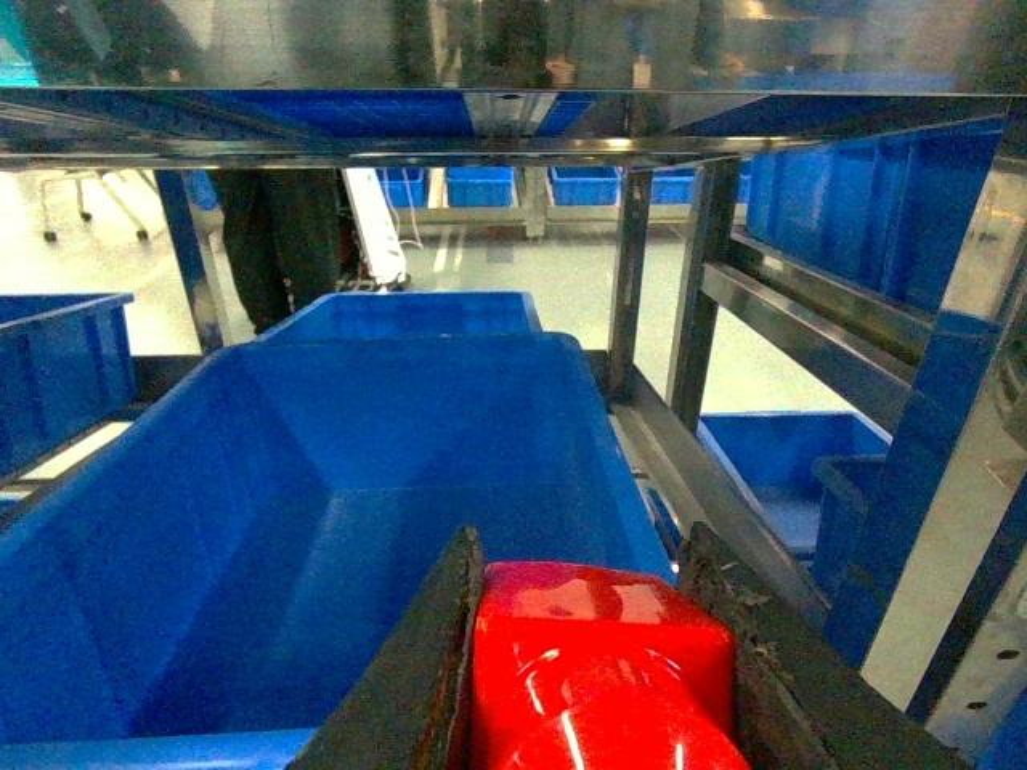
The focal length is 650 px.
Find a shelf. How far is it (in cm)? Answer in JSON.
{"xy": [706, 289], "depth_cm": 94.5}
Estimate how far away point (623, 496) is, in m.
0.358
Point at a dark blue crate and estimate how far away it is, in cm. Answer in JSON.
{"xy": [289, 530], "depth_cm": 60.3}
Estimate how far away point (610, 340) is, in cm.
106.1
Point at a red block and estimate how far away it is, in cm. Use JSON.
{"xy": [597, 674], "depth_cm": 7.0}
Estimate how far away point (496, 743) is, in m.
0.072
